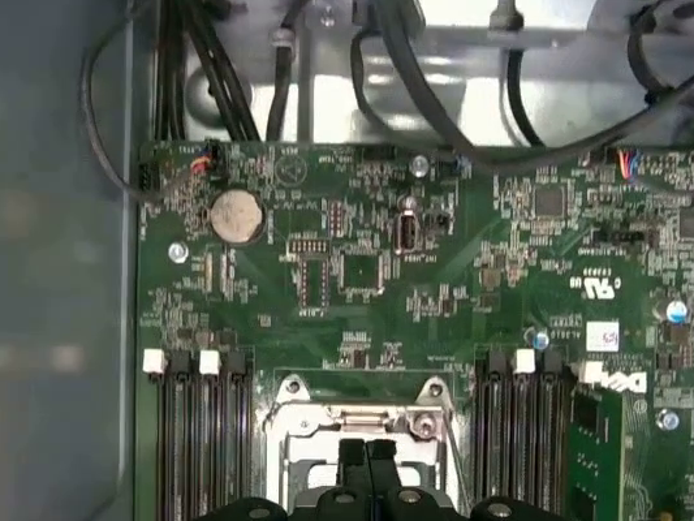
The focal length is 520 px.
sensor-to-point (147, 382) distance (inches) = 8
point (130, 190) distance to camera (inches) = 7
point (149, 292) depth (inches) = 8
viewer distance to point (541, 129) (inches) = 9
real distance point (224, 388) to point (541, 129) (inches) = 7
